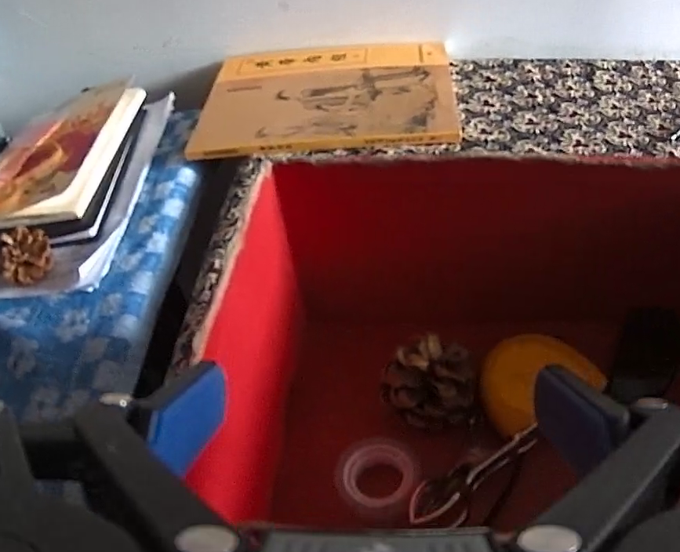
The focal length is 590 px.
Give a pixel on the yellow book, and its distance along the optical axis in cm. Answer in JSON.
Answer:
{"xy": [332, 98], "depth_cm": 54.9}

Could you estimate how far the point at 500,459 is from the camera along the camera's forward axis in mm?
276

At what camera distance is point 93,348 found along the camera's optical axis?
0.400 m

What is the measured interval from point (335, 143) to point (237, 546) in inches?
18.39

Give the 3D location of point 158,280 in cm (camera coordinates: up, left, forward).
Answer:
(-0.5, 14.4, 44.8)

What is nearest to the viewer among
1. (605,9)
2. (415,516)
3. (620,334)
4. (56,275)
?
(415,516)

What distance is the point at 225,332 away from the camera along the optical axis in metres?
0.235

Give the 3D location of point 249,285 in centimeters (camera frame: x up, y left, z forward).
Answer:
(-0.5, 4.1, 26.3)

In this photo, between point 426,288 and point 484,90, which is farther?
point 484,90

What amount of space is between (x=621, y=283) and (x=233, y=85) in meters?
0.446

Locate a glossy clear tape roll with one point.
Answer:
(376, 482)

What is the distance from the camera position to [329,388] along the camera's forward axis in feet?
1.114

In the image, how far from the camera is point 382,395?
12.65 inches

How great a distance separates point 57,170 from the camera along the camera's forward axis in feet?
1.657

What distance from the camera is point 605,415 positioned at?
9.8 centimetres

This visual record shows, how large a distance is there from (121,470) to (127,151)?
0.548 meters

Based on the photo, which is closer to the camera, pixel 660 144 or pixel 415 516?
pixel 415 516

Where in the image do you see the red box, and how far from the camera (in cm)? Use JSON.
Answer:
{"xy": [285, 259], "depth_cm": 32.5}

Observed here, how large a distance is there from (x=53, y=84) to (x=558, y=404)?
73.9 centimetres

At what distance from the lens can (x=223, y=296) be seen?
23.1 centimetres
